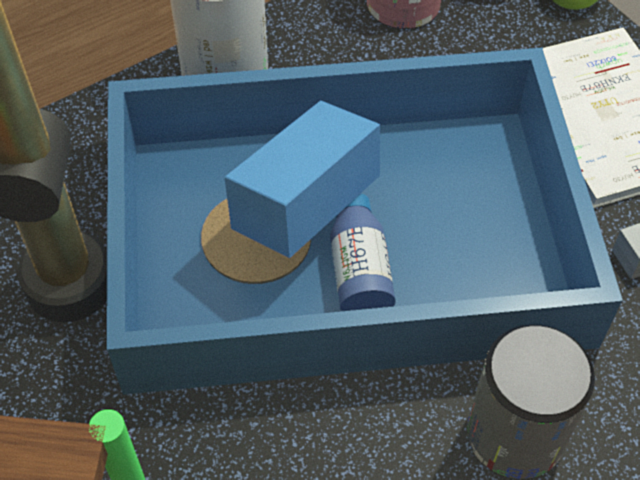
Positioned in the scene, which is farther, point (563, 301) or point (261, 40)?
point (261, 40)

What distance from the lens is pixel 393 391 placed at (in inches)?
31.97

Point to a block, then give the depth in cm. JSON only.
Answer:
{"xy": [303, 178], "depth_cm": 79.8}

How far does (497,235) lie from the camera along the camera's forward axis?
0.891 meters

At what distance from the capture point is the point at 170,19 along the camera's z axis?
231.1cm

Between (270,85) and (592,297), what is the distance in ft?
1.074

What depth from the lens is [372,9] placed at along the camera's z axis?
1032 mm

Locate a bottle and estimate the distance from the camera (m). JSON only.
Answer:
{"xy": [361, 259], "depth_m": 0.824}

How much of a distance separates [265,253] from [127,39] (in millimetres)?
1519

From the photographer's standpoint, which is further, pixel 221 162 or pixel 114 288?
pixel 221 162

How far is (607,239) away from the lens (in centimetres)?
89.3

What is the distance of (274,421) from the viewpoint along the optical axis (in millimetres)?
798

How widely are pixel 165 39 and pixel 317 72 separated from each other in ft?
4.753

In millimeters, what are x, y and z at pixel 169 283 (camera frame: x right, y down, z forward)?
(-125, 36, 863)

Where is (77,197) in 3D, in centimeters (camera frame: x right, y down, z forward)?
(-21.4, -3.7, 91.6)

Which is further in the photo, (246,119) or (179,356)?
(246,119)

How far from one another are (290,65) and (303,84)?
10.9 centimetres

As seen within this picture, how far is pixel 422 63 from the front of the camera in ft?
2.969

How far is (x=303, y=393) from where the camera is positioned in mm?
811
